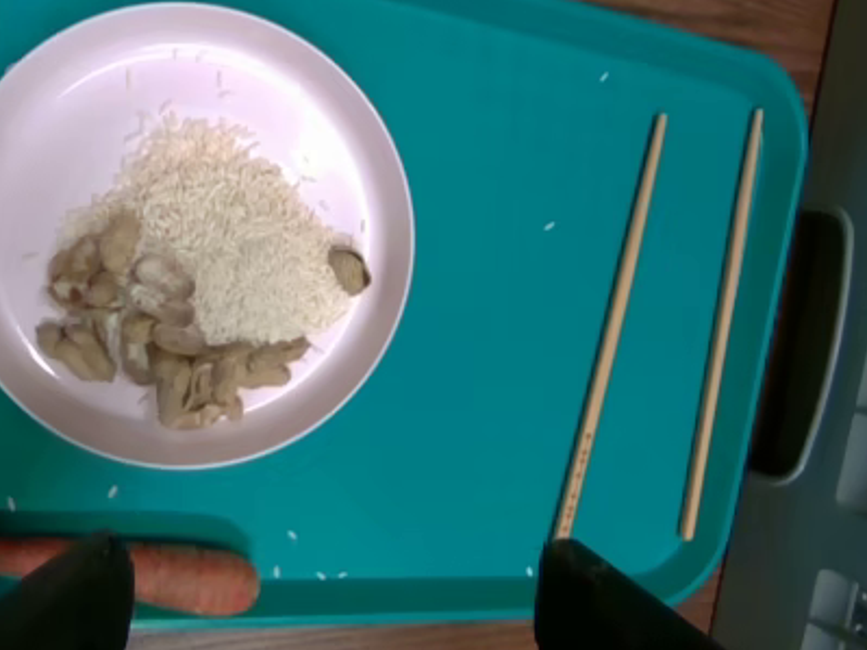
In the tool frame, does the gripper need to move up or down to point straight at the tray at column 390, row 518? down
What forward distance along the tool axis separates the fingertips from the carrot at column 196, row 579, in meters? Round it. about 0.15 m
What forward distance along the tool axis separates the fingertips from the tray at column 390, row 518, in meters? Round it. about 0.20 m
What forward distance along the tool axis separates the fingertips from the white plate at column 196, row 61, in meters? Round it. about 0.23 m
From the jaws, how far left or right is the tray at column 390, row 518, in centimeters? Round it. right: 3 cm
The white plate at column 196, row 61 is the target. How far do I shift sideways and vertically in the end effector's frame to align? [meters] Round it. left: 0.06 m; up: 0.04 m
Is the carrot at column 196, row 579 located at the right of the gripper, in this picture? no
